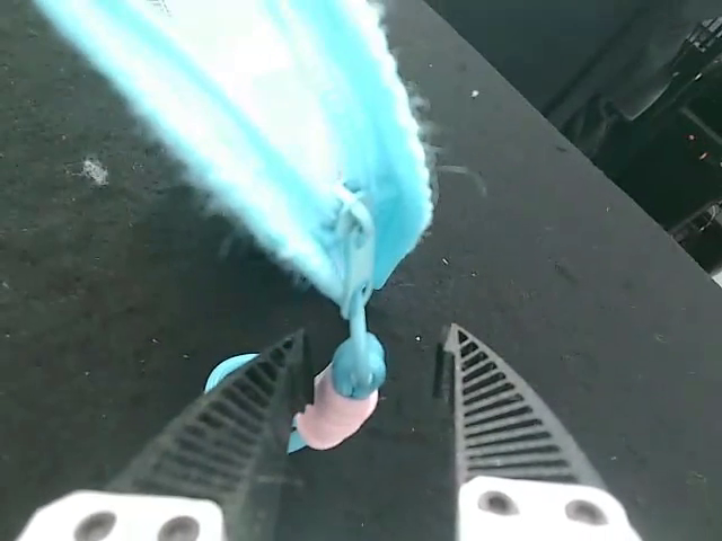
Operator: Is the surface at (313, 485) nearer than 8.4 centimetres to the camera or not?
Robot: no
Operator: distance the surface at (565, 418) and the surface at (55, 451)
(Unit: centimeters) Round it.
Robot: ~23 centimetres
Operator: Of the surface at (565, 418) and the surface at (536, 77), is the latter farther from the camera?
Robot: yes
